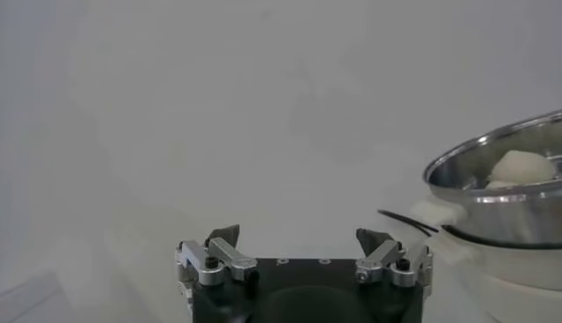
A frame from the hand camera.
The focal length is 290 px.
Q: distance from camera to the spot at <174, 154>? Measure in cm.
A: 64.8
Q: Need the farther of the spot at <440, 121> and the spot at <484, 249> from the camera.
A: spot at <440, 121>
Q: whether the spot at <523, 129> is farther from the viewer than the spot at <224, 20>
A: no
Q: At what distance from the camera does the spot at <368, 41> appear? Measure in cm.
A: 63.6
Q: depth from camera for the spot at <193, 216>
Measure in cm.
A: 65.7
